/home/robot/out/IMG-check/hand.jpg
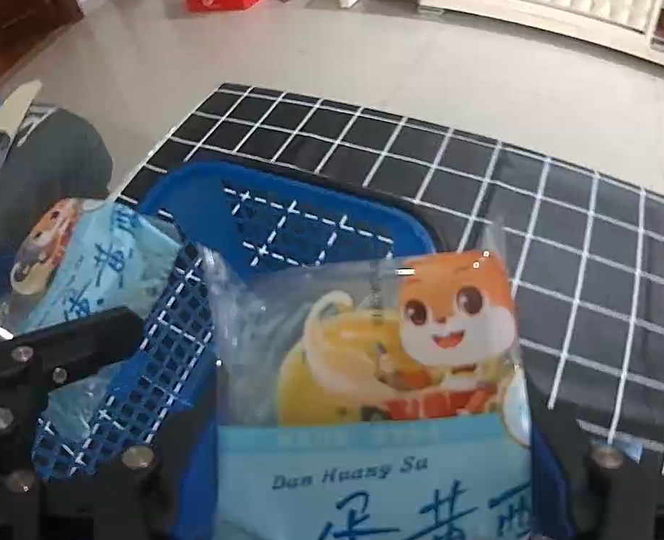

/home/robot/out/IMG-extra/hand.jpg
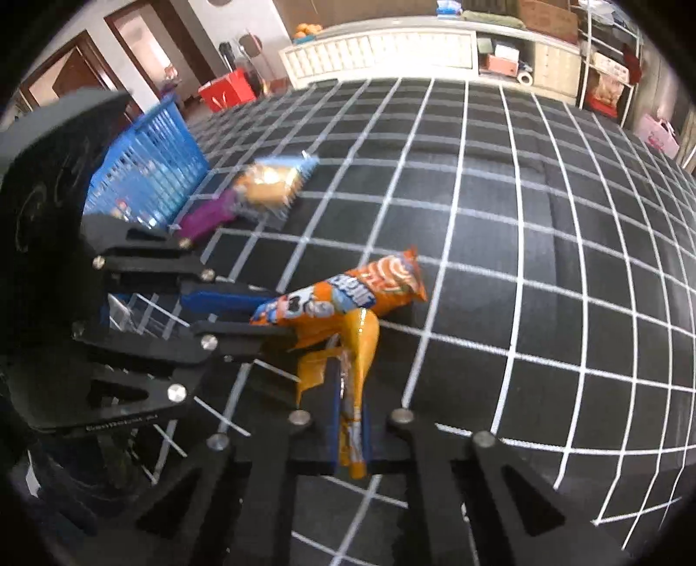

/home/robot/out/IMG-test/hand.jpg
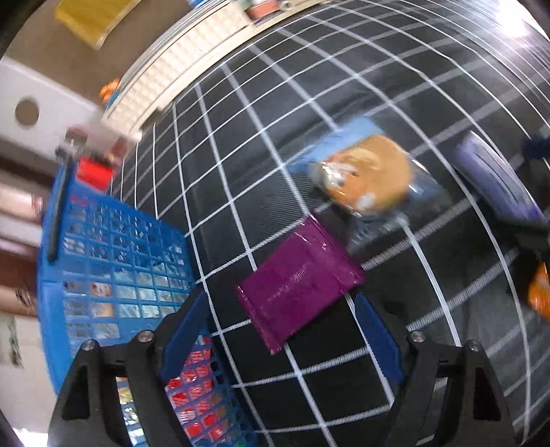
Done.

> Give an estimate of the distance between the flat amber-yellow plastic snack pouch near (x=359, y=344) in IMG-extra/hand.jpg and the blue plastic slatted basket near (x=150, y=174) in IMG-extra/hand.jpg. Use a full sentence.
The distance from the flat amber-yellow plastic snack pouch near (x=359, y=344) in IMG-extra/hand.jpg to the blue plastic slatted basket near (x=150, y=174) in IMG-extra/hand.jpg is 30.0 centimetres.
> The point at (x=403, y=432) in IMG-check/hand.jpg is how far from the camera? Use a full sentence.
In camera coordinates, the point at (x=403, y=432) in IMG-check/hand.jpg has a depth of 8.7 centimetres.
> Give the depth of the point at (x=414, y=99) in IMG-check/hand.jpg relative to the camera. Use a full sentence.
From where the picture was taken, the point at (x=414, y=99) in IMG-check/hand.jpg is about 110.7 centimetres away.
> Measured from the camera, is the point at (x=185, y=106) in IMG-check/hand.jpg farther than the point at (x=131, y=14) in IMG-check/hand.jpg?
no
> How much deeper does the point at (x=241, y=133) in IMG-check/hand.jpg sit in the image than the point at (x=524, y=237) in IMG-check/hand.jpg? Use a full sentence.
Taking the point at (x=524, y=237) in IMG-check/hand.jpg as the reference, the point at (x=241, y=133) in IMG-check/hand.jpg is farther away by 12.2 centimetres.
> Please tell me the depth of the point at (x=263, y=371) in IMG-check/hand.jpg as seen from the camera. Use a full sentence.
As far as I can tell, the point at (x=263, y=371) in IMG-check/hand.jpg is 10.0 centimetres from the camera.
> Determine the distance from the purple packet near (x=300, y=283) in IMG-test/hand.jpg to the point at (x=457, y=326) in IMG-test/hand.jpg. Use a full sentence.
The vector from the purple packet near (x=300, y=283) in IMG-test/hand.jpg to the point at (x=457, y=326) in IMG-test/hand.jpg has a length of 10.2 centimetres.
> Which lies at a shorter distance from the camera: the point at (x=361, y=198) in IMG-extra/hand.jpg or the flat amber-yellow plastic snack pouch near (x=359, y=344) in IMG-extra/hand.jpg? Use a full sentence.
Out of the point at (x=361, y=198) in IMG-extra/hand.jpg and the flat amber-yellow plastic snack pouch near (x=359, y=344) in IMG-extra/hand.jpg, closest to the camera is the flat amber-yellow plastic snack pouch near (x=359, y=344) in IMG-extra/hand.jpg.
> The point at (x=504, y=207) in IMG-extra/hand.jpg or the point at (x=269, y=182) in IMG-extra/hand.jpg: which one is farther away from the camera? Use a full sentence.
Of the point at (x=504, y=207) in IMG-extra/hand.jpg and the point at (x=269, y=182) in IMG-extra/hand.jpg, the more distant from the viewpoint is the point at (x=269, y=182) in IMG-extra/hand.jpg.
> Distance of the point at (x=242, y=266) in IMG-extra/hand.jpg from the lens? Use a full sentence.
Seen from the camera, the point at (x=242, y=266) in IMG-extra/hand.jpg lies at a depth of 19.8 centimetres.
